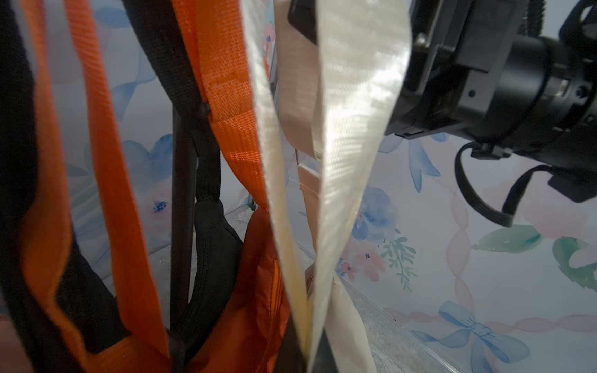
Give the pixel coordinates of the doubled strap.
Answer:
[355, 81]

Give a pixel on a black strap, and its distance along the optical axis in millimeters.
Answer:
(165,46), 114 millimeters

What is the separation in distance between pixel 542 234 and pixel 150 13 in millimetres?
516

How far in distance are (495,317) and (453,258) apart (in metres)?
0.120

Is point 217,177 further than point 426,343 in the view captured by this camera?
No

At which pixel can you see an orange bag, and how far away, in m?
(236, 315), 0.297 m

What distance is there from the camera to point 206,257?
0.241m

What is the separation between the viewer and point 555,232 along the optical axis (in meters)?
0.332

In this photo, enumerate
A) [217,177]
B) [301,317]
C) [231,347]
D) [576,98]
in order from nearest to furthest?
1. [301,317]
2. [576,98]
3. [217,177]
4. [231,347]

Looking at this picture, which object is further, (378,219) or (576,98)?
(378,219)

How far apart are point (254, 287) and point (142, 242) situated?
0.690ft

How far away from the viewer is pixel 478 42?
0.313ft

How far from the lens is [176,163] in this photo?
15.7cm

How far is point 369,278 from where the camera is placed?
0.560m

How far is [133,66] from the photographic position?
1.029 ft

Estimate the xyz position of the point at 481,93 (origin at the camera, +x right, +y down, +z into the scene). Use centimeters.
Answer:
(7.9, -3.7, 9.7)

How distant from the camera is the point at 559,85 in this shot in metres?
0.109

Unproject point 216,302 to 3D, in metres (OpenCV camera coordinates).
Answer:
(-0.096, 0.127, 0.275)

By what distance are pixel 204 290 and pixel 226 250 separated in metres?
0.042

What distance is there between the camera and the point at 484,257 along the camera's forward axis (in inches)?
15.69
